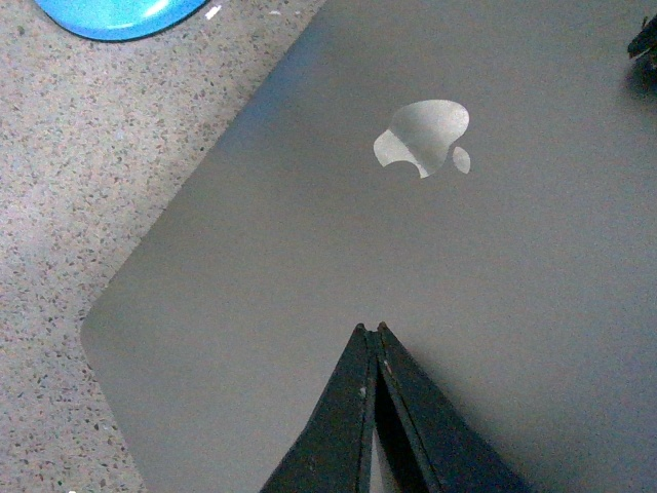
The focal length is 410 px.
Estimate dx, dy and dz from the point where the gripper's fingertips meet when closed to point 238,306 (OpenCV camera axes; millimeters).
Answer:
(-49, 3, 82)

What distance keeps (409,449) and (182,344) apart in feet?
0.474

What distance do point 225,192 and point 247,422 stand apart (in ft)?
0.350

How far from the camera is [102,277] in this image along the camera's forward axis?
208mm

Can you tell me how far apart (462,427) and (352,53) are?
7.38 inches

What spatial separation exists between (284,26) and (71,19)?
0.123 m

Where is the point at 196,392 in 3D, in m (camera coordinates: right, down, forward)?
(-0.059, 0.063, 0.182)

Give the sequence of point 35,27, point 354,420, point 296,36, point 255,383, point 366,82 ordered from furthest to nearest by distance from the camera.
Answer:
point 35,27
point 296,36
point 366,82
point 255,383
point 354,420

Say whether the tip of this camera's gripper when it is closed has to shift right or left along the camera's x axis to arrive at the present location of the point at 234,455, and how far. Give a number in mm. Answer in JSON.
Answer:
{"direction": "left", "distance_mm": 49}

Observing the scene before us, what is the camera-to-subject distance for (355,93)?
19.8cm

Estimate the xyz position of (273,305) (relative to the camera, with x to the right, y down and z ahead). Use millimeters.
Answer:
(-24, 23, 178)

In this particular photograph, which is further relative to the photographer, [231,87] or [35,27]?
[35,27]

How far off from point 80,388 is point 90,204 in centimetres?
9.4

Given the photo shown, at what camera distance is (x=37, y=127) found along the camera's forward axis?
232mm

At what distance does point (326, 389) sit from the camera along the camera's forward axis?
0.246 feet

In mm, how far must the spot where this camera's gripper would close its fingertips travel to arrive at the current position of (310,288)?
75

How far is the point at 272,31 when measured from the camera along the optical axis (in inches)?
8.71

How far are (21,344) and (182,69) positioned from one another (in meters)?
0.168

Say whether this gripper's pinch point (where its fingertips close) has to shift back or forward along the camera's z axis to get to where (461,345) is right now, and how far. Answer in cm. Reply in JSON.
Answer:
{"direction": "forward", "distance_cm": 3.6}

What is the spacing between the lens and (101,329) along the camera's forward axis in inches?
7.82

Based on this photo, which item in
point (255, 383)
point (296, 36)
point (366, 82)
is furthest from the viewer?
point (296, 36)

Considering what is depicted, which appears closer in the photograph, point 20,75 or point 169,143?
point 169,143

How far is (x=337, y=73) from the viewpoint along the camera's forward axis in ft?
0.667

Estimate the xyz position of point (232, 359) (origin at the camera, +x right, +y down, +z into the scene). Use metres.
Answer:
(-0.042, 0.047, 0.179)

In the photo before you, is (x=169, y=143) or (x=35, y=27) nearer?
(x=169, y=143)

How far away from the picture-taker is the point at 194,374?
0.602 ft

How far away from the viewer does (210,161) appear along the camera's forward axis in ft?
0.683
